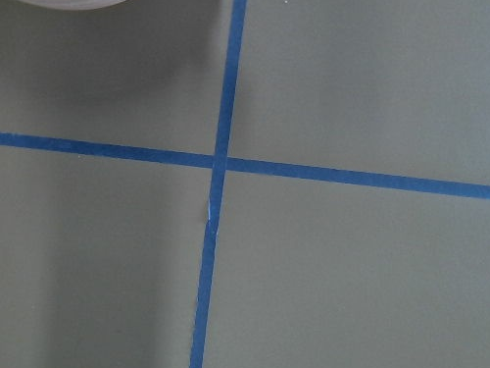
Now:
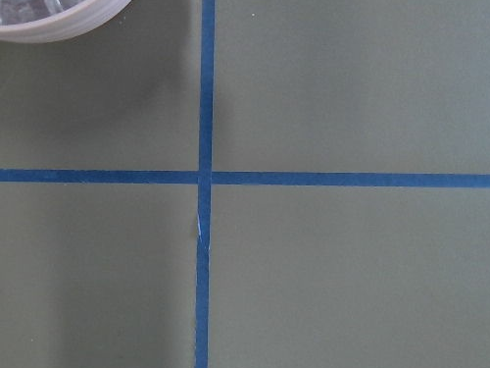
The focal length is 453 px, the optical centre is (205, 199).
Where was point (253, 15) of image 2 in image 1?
[285, 2]
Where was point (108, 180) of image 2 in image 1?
[122, 155]
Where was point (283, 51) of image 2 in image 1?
[312, 43]
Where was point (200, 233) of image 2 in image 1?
[209, 217]
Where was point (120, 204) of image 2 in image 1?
[132, 181]
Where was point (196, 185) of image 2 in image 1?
[210, 170]
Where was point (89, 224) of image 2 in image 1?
[100, 197]
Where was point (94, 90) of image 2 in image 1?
[117, 63]
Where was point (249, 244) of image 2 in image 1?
[257, 233]
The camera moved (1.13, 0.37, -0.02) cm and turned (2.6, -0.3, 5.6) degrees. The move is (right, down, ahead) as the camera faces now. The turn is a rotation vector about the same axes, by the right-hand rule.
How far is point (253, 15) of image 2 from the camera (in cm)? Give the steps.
Match in image 1: (285, 2)
Lens distortion: small
Without the rotation = (285, 2) rotated by (-2.6, 0.3, -5.6) degrees = (268, 19)
Shift in x = 268 - 253 = 15 px
Pixels from centre = 268 - 205 = 63 px
Depth = (focal length × move right - pixels from centre × move ahead) / shift = (453 × 1.13 - 63 × (-0.02)) / 15 = (511.89 - (-1.26)) / 15 = 513.15 / 15 = 34.2 cm
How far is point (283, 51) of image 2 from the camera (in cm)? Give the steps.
Match in image 1: (312, 43)
Lens distortion: small
Without the rotation = (312, 43) rotated by (-2.6, 0.3, -5.6) degrees = (298, 56)
Shift in x = 298 - 283 = 15 px
Pixels from centre = 298 - 205 = 93 px
Depth = (focal length × move right - pixels from centre × move ahead) / shift = (453 × 1.13 - 93 × (-0.02)) / 15 = (511.89 - (-1.86)) / 15 = 513.75 / 15 = 34.2 cm
